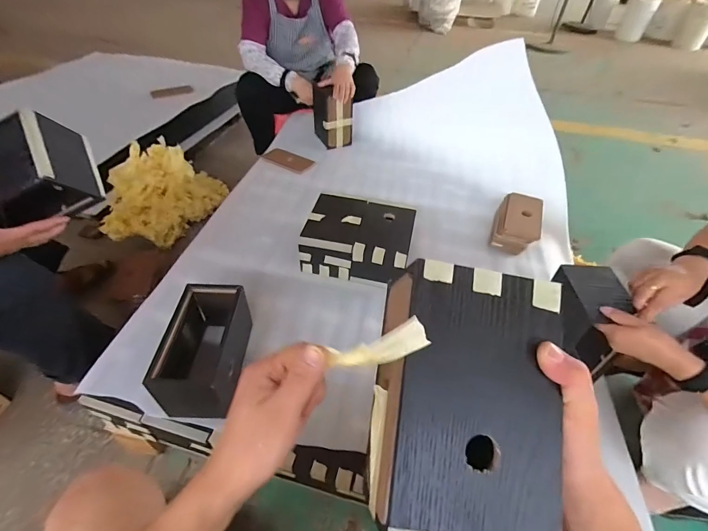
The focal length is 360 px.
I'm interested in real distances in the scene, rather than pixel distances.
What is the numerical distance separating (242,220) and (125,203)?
499 mm

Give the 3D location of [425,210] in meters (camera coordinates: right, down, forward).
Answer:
(0.240, -0.183, 1.191)

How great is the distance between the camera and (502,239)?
3.285ft

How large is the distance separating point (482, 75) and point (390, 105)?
0.387 metres

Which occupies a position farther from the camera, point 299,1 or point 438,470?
point 299,1

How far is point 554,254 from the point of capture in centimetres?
107.2

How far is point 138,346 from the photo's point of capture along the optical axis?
0.780 metres

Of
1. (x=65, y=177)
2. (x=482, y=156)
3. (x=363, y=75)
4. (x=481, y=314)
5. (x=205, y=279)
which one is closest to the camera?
(x=481, y=314)

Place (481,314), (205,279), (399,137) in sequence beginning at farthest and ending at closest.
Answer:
1. (399,137)
2. (205,279)
3. (481,314)

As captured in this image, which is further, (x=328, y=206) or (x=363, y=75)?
(x=363, y=75)

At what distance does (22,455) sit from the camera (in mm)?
871

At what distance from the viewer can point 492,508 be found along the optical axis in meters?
0.262

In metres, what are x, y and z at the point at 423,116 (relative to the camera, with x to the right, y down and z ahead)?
(0.256, -0.546, 1.301)

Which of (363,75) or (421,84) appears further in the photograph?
(363,75)

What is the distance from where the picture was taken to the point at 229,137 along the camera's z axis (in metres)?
2.006

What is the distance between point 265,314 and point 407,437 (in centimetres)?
63.3

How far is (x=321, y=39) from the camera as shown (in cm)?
167.4

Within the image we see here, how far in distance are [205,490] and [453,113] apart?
126.8 cm

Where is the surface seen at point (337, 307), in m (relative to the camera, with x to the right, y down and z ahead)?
(-0.040, 0.102, 0.871)

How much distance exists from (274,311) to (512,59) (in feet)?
3.154

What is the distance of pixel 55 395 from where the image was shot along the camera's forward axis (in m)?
0.927

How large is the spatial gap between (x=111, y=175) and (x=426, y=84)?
44.57 inches

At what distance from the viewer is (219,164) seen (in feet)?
6.676
